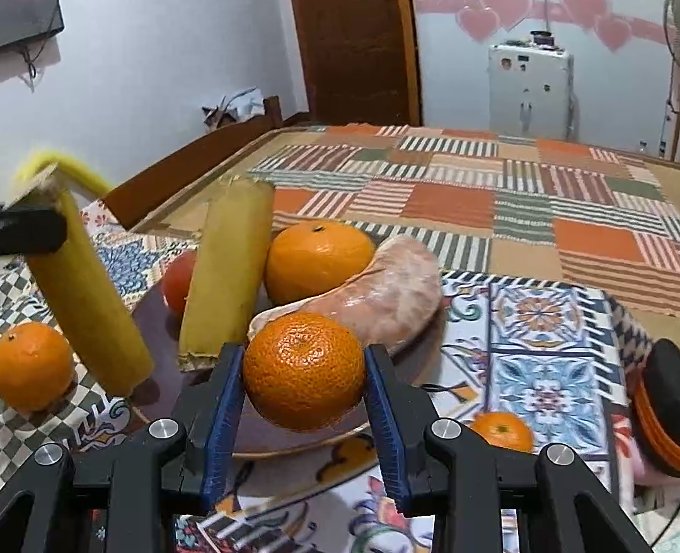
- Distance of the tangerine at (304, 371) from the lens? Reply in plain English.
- Its depth is about 10.3 cm.
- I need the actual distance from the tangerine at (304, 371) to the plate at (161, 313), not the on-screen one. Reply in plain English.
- Around 17.9 cm, point to point.
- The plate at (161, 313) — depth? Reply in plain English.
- 24.3 cm.
